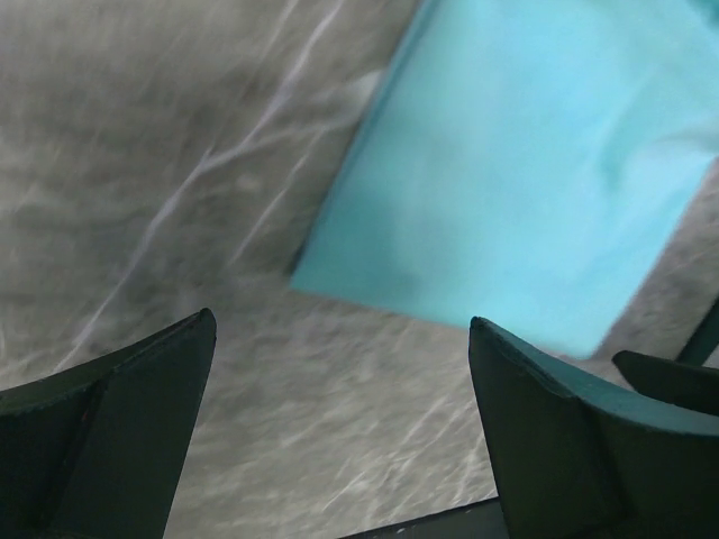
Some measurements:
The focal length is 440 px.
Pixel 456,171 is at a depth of 19.5 centimeters.
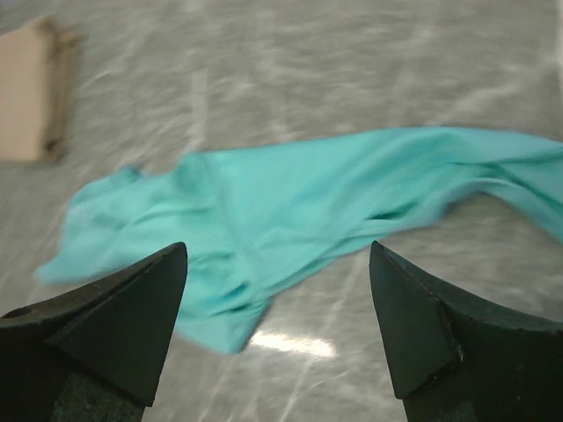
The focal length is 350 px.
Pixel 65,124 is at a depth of 52.1 centimeters.
